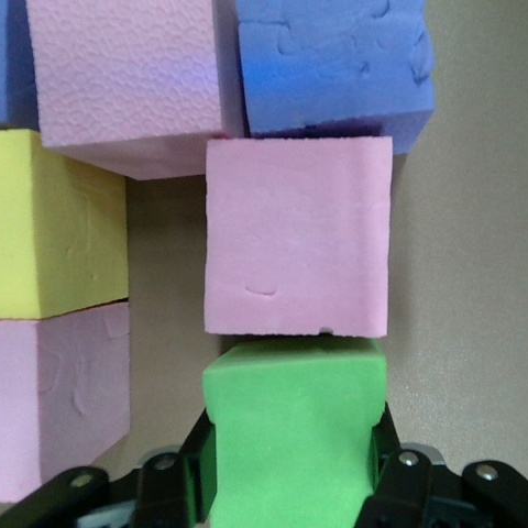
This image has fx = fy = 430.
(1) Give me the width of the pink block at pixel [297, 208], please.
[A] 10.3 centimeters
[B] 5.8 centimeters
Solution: B
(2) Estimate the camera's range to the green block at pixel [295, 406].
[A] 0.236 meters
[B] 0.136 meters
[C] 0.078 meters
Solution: B
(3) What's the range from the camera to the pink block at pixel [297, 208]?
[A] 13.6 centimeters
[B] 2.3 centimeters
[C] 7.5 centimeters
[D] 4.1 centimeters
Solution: A
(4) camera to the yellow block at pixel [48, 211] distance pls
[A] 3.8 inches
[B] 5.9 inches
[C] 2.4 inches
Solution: B
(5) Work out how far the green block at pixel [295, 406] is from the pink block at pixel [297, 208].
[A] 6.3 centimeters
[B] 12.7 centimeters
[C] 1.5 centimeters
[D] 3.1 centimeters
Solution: A
